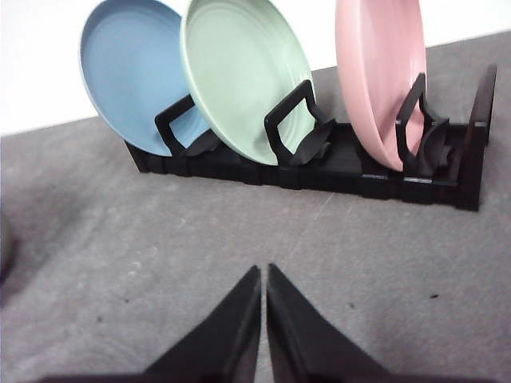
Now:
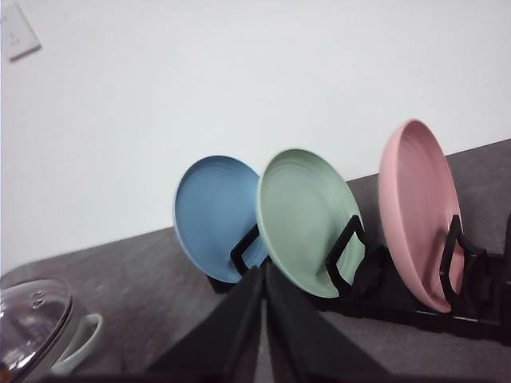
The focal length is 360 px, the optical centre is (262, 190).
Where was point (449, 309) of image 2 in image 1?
[401, 168]
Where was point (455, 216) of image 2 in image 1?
[421, 75]
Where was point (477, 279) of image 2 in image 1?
[435, 146]
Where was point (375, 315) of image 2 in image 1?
[316, 185]
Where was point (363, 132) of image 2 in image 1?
[329, 12]
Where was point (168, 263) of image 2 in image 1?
[91, 147]
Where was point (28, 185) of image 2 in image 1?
out of view
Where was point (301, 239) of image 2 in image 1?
[240, 100]
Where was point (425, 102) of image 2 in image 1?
out of view
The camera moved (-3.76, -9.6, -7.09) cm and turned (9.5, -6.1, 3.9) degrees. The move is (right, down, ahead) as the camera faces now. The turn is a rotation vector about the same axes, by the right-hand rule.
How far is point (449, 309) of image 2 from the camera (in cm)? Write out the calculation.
In image 1: (401, 168)
Lens distortion: small
With the camera's turn undone = (401, 168) rotated by (-9.5, 6.1, -3.9) degrees = (448, 217)
Disparity in y = 217 - 309 = -92 px
Pixels from centre = 217 - 190 = 27 px
Depth = (focal length * move down - pixels from centre * move ahead) / disparity = (360 * (-9.6) - 27 * (-7.09)) / (-92) = (-3456 - (-191.43)) / (-92) = -3264.57 / (-92) = 35.5 cm
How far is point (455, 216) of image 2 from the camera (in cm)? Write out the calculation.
In image 1: (421, 75)
Lens distortion: small
With the camera's turn undone = (421, 75) rotated by (-9.5, 6.1, -3.9) degrees = (455, 122)
Disparity in y = 122 - 216 = -94 px
Pixels from centre = 122 - 190 = -68 px
Depth = (focal length * move down - pixels from centre * move ahead) / disparity = (360 * (-9.6) - (-68) * (-7.09)) / (-94) = (-3456 - 482.12) / (-94) = -3938.12 / (-94) = 41.9 cm
